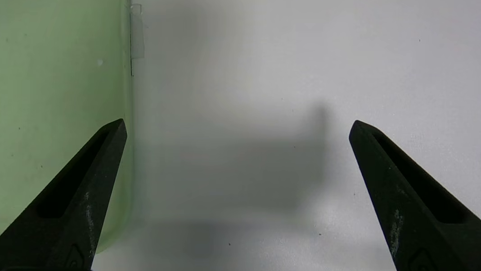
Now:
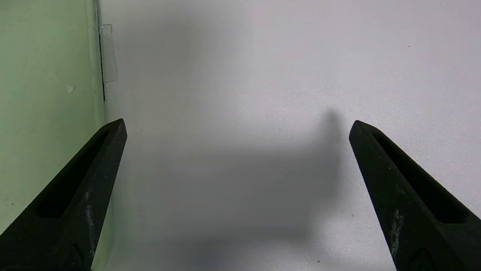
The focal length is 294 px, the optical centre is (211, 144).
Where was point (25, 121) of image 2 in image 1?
[57, 90]
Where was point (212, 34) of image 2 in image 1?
[235, 18]
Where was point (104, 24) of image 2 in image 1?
[134, 3]
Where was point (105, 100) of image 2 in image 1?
[131, 75]
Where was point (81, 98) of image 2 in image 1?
[109, 73]
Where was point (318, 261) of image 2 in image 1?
[319, 234]
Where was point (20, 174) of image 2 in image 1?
[50, 139]
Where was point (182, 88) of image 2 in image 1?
[203, 68]
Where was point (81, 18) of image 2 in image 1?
out of view
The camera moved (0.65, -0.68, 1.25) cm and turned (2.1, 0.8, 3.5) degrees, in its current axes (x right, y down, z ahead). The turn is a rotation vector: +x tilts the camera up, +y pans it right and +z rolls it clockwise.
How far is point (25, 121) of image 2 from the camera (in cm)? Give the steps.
In image 1: (57, 90)
Lens distortion: small
With the camera's turn undone = (57, 90) rotated by (-2.1, -0.8, -3.5) degrees = (50, 110)
Shift in x = 50 - 25 = 25 px
Pixels from centre = 50 - 211 = -161 px
Depth = (focal length * move right - pixels from centre * move ahead) / shift = (294 * 0.65 - (-161) * 1.25) / 25 = (191.1 - (-201.25)) / 25 = 392.35 / 25 = 15.7 cm
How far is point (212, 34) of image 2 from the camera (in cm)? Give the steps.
In image 1: (235, 18)
Lens distortion: small
With the camera's turn undone = (235, 18) rotated by (-2.1, -0.8, -3.5) degrees = (223, 30)
Shift in x = 223 - 212 = 11 px
Pixels from centre = 223 - 211 = 12 px
Depth = (focal length * move right - pixels from centre * move ahead) / shift = (294 * 0.65 - 12 * 1.25) / 11 = (191.1 - 15) / 11 = 176.1 / 11 = 16.0 cm
